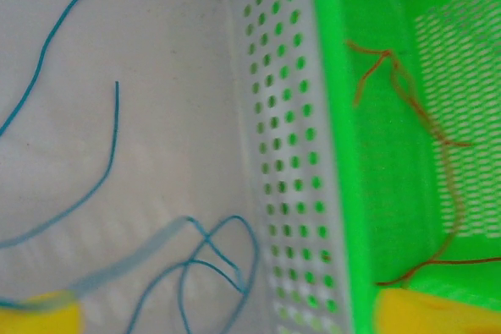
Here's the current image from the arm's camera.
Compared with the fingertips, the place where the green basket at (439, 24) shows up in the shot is higher.
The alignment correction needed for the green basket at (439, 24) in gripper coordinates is 22.4 cm right and 7.0 cm up.
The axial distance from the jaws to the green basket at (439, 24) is 31.3 cm.
